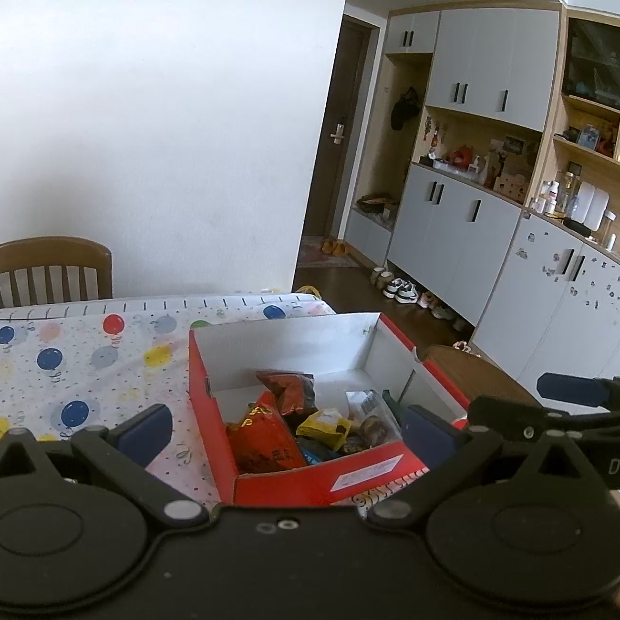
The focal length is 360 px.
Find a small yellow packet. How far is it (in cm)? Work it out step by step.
Location: (326, 425)
Edges: (318, 440), (332, 408)
Size in the image = √((332 - 318)² + (440 - 408)²) = 35 px
True size ≈ 3.8 cm
Depth = focal length · true size / size in the image = 360 · 3.8 / 35 = 39.1 cm
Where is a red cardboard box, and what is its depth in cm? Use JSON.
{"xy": [350, 352], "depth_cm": 52.3}
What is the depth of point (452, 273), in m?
2.06
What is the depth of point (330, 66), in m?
1.03
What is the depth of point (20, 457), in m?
0.07
